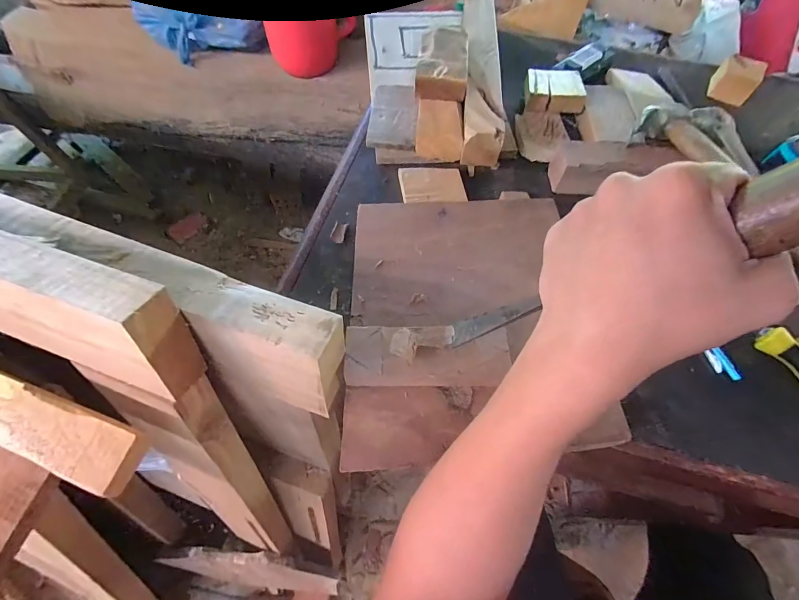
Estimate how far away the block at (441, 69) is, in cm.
45.0
